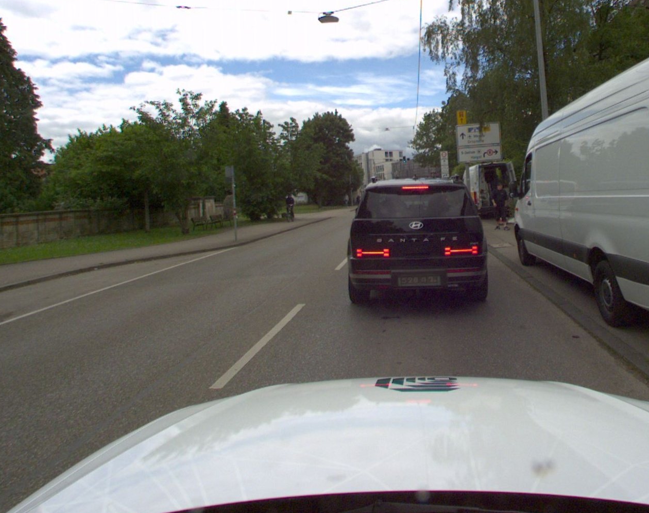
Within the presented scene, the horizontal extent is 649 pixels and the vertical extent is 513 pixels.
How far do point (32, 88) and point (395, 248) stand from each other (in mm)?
55303

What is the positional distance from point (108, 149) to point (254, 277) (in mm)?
20810

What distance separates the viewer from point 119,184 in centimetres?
3044

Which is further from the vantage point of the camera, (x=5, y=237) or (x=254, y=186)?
(x=254, y=186)

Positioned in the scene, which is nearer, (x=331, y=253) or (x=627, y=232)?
(x=627, y=232)

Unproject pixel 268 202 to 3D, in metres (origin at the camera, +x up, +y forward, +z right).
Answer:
(3.60, 34.11, -3.44)

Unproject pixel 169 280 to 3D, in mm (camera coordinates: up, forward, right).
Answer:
(-412, 11204, -3065)

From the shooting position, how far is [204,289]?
9285 mm

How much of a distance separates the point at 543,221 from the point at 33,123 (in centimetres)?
5534

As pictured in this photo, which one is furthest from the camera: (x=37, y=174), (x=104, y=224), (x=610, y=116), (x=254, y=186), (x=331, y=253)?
(x=37, y=174)

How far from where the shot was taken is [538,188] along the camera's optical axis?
7.45 meters

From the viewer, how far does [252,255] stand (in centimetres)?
1491

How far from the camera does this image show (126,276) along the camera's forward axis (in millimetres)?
12959

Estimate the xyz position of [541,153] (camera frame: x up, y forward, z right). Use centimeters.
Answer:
(157, 724, 340)

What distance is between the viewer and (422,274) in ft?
20.0

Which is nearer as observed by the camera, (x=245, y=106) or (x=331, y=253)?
(x=331, y=253)

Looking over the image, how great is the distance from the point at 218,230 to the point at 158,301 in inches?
813

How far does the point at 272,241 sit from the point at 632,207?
679 inches

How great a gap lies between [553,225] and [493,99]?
15.6 metres

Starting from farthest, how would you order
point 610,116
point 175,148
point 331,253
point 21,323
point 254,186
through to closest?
point 254,186, point 175,148, point 331,253, point 21,323, point 610,116

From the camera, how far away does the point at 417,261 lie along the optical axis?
6097 mm

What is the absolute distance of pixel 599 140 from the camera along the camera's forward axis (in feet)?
15.7

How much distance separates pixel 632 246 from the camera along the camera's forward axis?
4.19 metres
